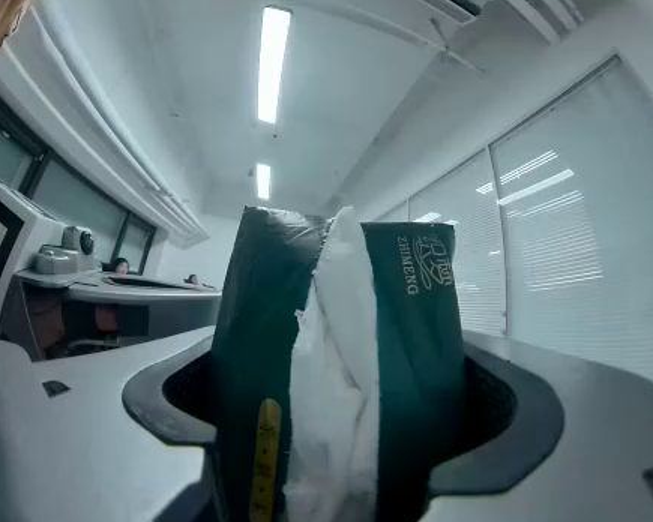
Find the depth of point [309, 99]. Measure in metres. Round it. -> 2.3 m.
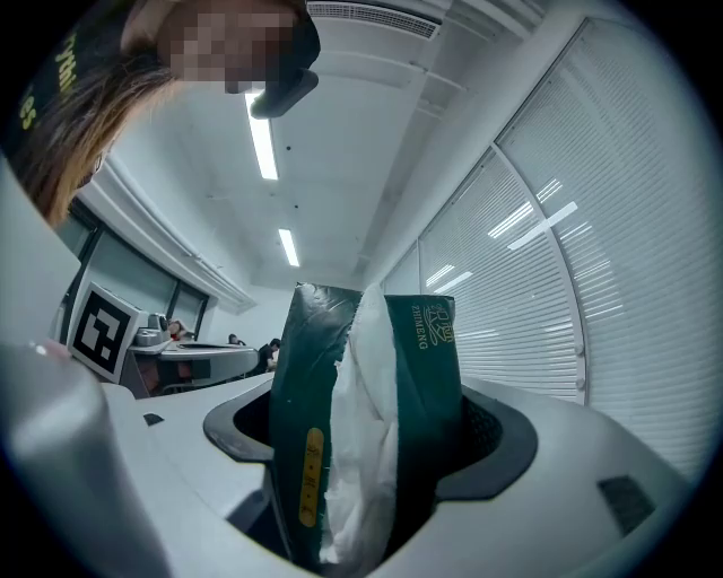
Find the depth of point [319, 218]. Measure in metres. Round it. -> 3.0 m.
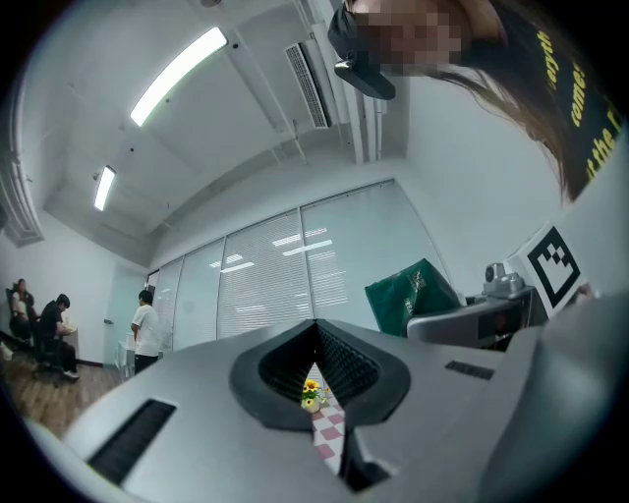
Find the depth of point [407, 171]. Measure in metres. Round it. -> 1.4 m.
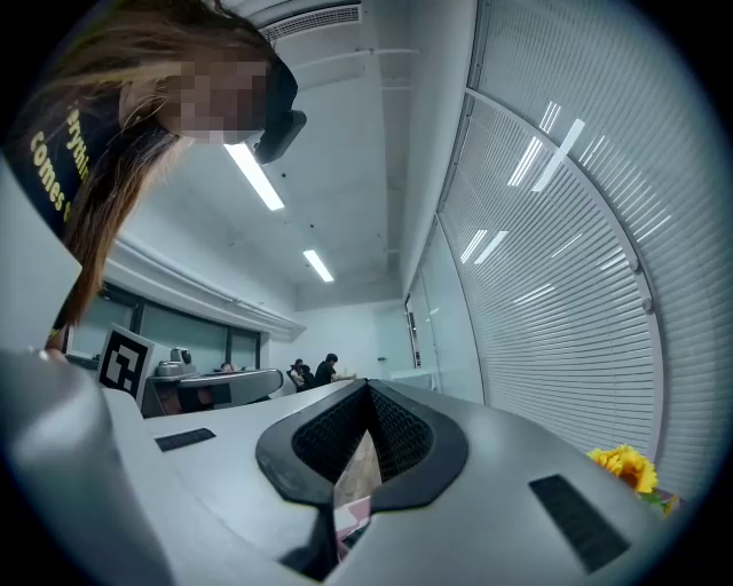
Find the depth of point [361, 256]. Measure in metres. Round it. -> 4.0 m.
